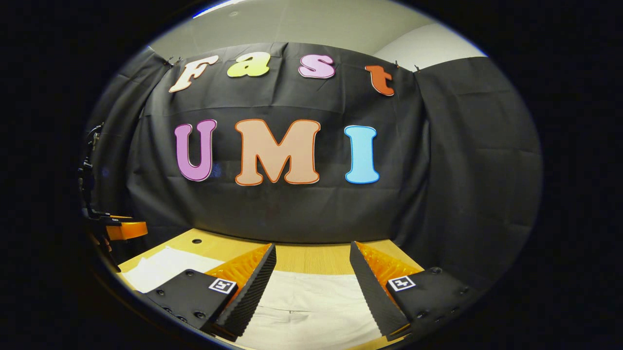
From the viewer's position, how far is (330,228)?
55.7 centimetres

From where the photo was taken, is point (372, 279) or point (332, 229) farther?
point (332, 229)

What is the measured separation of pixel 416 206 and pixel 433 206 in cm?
8.9

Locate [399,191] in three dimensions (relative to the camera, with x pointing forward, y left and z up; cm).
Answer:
(56.3, -35.8, -5.8)

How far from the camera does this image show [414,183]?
1.867 feet

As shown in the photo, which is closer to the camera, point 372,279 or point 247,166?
point 372,279

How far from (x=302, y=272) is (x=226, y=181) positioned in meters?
0.441

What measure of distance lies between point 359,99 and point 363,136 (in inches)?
7.25

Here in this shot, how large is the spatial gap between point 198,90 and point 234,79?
7.13 inches

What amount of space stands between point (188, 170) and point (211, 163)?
12.9 cm

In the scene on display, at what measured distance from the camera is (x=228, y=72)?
46.8cm

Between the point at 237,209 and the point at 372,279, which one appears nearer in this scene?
the point at 372,279

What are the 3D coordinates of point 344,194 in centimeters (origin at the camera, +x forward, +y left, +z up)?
(54.1, -11.6, -6.4)

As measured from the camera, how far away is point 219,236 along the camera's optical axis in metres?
0.557

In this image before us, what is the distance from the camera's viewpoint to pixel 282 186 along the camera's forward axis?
1.717ft

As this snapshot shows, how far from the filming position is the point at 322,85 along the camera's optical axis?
50.9 centimetres

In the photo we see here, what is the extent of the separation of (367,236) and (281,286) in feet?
1.356

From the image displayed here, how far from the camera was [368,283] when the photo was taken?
83mm

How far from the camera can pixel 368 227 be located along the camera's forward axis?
22.48 inches

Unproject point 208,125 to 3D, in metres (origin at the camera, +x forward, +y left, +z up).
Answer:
(0.470, 0.401, 0.236)

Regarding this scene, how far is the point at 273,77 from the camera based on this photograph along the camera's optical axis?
49.3cm
